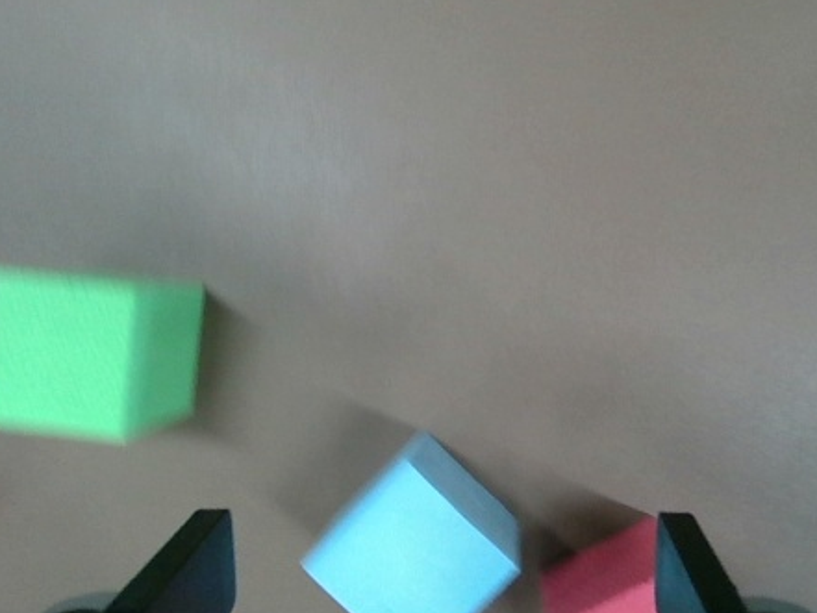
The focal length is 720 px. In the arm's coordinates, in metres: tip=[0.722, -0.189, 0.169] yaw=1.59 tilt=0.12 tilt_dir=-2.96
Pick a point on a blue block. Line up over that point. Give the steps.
Blue block: pixel (410, 554)
Spot straight below the gripper: (475, 426)
Offset right in the image: about -0.024 m
Offset up in the image: about -0.040 m
Image right, in the arm's axes = (cos(yaw), sin(yaw)) = (cos(1.59), sin(1.59)) = (-0.019, 1.000)
Image up, in the arm's axes = (-sin(yaw), cos(yaw)) = (-1.000, -0.019)
Move = offset right * image right + offset up * image up = -0.024 * (-0.019, 1.000) + (-0.040) * (-1.000, -0.019) = (0.040, -0.023) m
Target = tip + move = (0.722, -0.189) + (0.040, -0.023) = (0.762, -0.212) m
Length of the move = sqrt(0.040^2 + (-0.023)^2) = 0.046 m
Lined up before moving (within 0.02 m)? 0.046 >= 0.02, so no
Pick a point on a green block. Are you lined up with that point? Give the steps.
Green block: pixel (86, 352)
Spot straight below the gripper: (475, 426)
Offset right in the image: about -0.150 m
Offset up in the image: about 0.041 m
Image right, in the arm's axes = (cos(yaw), sin(yaw)) = (cos(1.59), sin(1.59)) = (-0.019, 1.000)
Image up, in the arm's axes = (-sin(yaw), cos(yaw)) = (-1.000, -0.019)
Move = offset right * image right + offset up * image up = -0.150 * (-0.019, 1.000) + 0.041 * (-1.000, -0.019) = (-0.038, -0.151) m
Target = tip + move = (0.722, -0.189) + (-0.038, -0.151) = (0.684, -0.340) m
Length of the move = sqrt((-0.038)^2 + (-0.151)^2) = 0.156 m
Lined up (within 0.02 m)? 0.156 >= 0.02, so no
